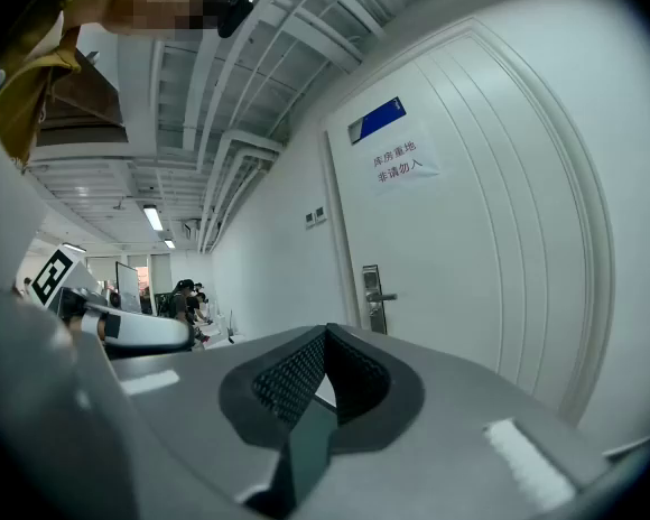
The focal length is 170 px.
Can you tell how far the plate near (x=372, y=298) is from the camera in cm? 69.3
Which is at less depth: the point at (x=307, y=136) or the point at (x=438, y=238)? point at (x=438, y=238)
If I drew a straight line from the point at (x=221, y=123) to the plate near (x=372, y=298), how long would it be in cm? 180.8
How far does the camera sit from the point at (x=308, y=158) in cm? 102.4
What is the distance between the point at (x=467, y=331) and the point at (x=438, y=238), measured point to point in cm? 32.6
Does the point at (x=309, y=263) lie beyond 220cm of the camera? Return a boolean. false
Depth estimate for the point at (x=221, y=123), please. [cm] 109.5
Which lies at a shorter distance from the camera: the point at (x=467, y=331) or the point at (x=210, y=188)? point at (x=467, y=331)
